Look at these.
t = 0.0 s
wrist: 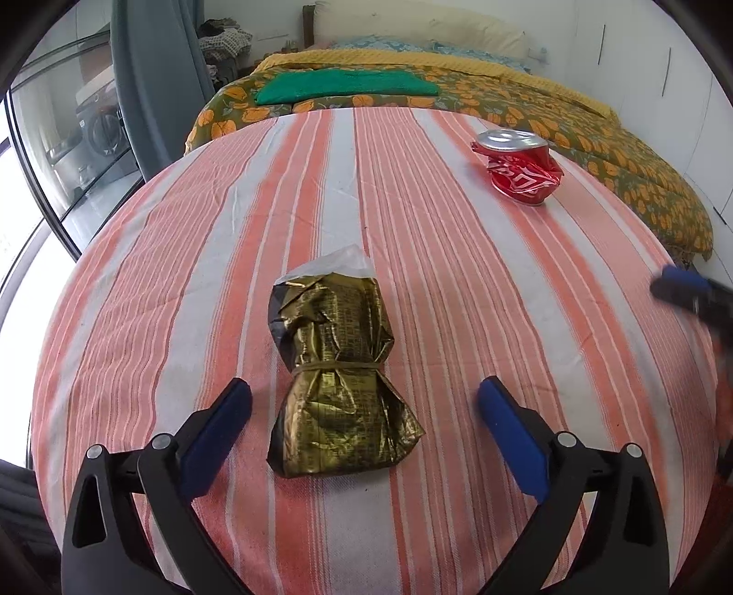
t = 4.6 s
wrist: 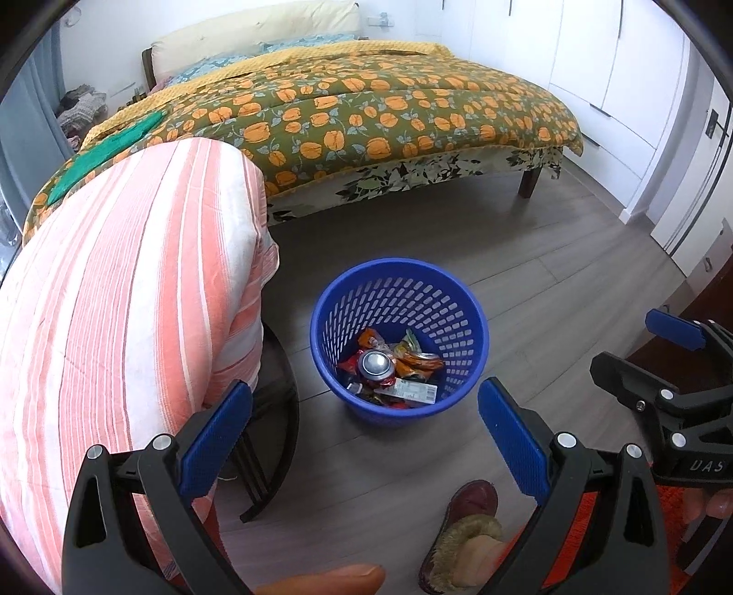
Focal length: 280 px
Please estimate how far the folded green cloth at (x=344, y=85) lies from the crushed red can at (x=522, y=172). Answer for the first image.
Around 418 mm
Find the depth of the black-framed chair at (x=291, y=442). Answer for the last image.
Around 511 mm
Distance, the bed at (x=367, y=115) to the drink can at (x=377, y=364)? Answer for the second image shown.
Around 490 mm
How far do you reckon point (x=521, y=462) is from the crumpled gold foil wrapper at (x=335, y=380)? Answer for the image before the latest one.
Around 65 mm
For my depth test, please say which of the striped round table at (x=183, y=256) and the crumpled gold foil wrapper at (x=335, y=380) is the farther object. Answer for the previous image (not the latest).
The striped round table
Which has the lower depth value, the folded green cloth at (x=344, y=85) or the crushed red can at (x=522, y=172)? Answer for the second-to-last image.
The crushed red can
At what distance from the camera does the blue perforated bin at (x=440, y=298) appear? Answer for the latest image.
Around 472 mm
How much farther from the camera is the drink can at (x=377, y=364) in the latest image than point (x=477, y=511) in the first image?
401 mm
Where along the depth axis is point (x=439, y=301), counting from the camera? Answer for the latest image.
Around 478 mm
